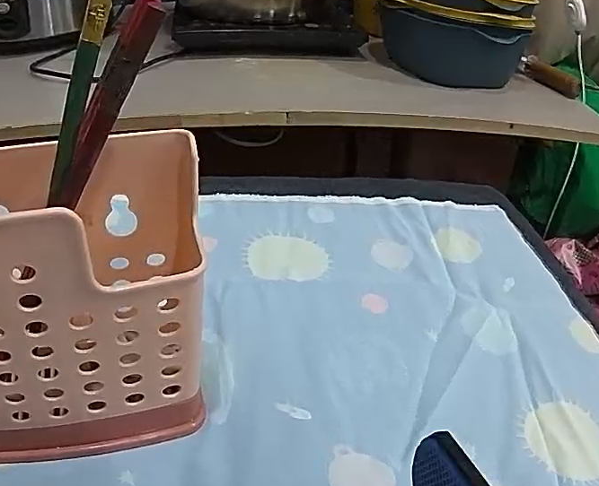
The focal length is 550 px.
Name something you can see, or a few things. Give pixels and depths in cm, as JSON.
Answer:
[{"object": "back counter", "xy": [227, 90], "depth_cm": 64.7}, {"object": "holder", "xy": [13, 313], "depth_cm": 20.1}]

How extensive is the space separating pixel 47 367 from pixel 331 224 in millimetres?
284

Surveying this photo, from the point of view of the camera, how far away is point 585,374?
1.120ft

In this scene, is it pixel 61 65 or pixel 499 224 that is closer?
pixel 499 224

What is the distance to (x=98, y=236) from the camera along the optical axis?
0.853ft

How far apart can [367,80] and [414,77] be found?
0.266 feet

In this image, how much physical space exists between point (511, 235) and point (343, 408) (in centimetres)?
26.5

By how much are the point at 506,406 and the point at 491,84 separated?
1.825 feet

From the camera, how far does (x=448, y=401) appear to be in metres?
0.314

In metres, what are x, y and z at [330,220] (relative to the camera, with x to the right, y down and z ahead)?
(0.027, -0.019, 0.466)

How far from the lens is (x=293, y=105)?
62.1 centimetres

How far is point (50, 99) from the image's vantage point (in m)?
0.609

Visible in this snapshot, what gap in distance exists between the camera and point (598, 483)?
0.269 meters

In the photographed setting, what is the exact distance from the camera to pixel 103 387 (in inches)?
9.51

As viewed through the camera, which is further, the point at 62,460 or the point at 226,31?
the point at 226,31

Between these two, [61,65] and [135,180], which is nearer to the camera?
[135,180]

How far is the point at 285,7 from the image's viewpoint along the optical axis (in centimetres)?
75.6

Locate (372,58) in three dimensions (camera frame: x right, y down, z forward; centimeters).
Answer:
(11.7, -27.7, 80.9)
